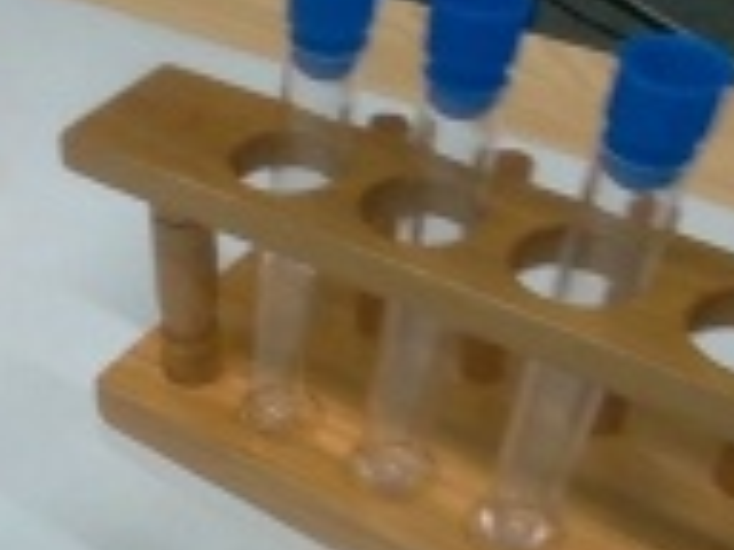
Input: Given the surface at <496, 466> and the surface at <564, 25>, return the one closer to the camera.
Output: the surface at <496, 466>
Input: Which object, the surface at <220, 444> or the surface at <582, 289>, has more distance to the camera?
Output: the surface at <220, 444>
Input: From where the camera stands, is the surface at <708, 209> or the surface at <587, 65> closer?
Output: the surface at <708, 209>
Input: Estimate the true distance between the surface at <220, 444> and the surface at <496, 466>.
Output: around 6.4 cm
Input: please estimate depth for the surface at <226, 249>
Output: around 36.1 cm
